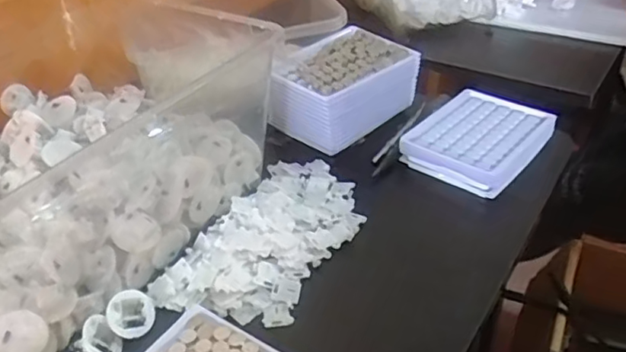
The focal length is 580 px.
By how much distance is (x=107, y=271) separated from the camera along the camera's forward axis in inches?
16.44

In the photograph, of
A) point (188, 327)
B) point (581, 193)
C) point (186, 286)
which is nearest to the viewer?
point (188, 327)

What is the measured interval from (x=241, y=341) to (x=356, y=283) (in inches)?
4.26

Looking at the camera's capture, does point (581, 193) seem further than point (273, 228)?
Yes

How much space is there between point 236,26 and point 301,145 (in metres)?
0.15

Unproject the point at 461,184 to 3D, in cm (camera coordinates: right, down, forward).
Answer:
(13.4, 0.7, 52.1)

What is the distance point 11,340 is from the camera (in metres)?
0.37

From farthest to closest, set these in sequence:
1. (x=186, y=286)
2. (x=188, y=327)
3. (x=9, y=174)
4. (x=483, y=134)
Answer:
(x=483, y=134)
(x=9, y=174)
(x=186, y=286)
(x=188, y=327)

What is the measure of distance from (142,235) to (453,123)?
1.032 feet

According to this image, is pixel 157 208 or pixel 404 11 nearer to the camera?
pixel 157 208

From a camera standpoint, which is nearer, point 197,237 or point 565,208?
point 197,237

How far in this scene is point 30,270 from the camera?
16.21 inches

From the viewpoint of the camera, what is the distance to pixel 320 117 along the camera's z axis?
550mm

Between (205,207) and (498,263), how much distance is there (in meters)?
0.24

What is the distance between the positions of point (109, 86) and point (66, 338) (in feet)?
1.07

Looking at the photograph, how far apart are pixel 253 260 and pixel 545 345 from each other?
343 mm

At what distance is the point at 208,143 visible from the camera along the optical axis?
50.1cm

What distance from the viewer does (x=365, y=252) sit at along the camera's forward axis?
0.47m

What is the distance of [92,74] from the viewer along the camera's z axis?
0.63m

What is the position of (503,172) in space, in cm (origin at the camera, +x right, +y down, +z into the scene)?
(16.5, -0.3, 50.4)

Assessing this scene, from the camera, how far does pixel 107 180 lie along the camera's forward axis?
43.8cm

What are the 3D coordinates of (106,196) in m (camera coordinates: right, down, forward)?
(-0.155, 0.016, 0.436)

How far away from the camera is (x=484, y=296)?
1.413 ft
